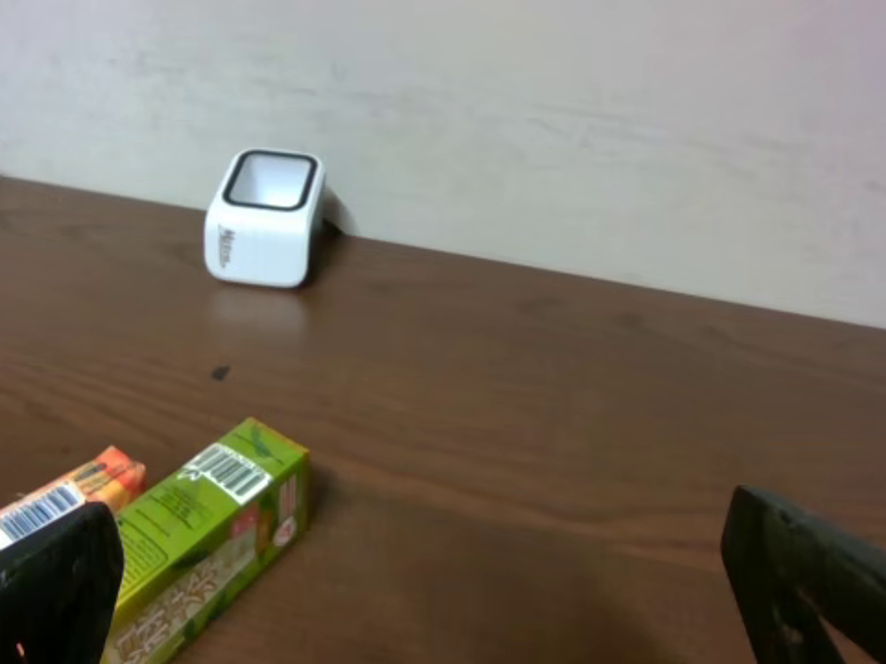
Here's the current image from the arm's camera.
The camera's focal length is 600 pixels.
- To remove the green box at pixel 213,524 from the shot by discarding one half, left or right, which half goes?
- left
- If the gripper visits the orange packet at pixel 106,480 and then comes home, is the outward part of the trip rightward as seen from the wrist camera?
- no
